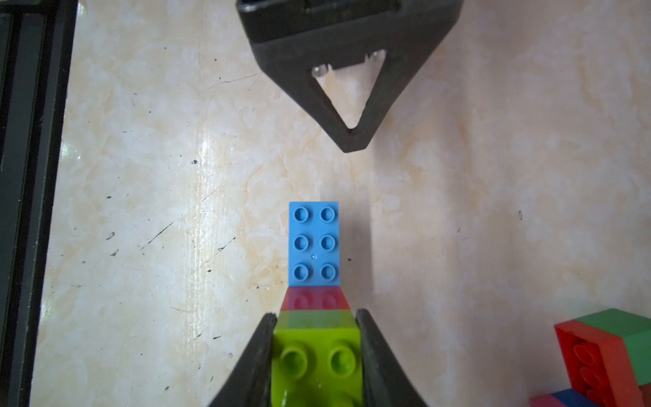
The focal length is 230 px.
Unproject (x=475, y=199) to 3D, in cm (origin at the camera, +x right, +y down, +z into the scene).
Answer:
(14.2, 0.3, 20.4)

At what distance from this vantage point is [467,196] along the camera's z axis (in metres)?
0.204

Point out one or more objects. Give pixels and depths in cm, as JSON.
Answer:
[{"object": "lime brick", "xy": [317, 359], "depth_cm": 7.9}, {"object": "long blue brick", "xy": [313, 243], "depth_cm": 13.8}]

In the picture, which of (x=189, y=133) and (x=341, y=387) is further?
(x=189, y=133)

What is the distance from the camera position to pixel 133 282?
0.190 metres

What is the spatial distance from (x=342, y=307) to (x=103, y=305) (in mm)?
210

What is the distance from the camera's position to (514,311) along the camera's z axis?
0.195 meters

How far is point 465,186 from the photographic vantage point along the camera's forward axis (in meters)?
0.205

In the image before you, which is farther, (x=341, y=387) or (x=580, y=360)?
(x=580, y=360)

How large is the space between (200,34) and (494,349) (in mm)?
368

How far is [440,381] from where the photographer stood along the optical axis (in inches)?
7.41

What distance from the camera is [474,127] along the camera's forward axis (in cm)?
21.1

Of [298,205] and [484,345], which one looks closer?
[298,205]

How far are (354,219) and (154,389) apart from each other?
20.7 centimetres

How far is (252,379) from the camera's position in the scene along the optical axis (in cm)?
6.3

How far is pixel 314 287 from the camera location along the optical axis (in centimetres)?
13.2

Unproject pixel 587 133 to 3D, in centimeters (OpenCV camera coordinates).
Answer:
(25.3, -5.4, 21.3)

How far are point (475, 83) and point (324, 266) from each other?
0.708ft
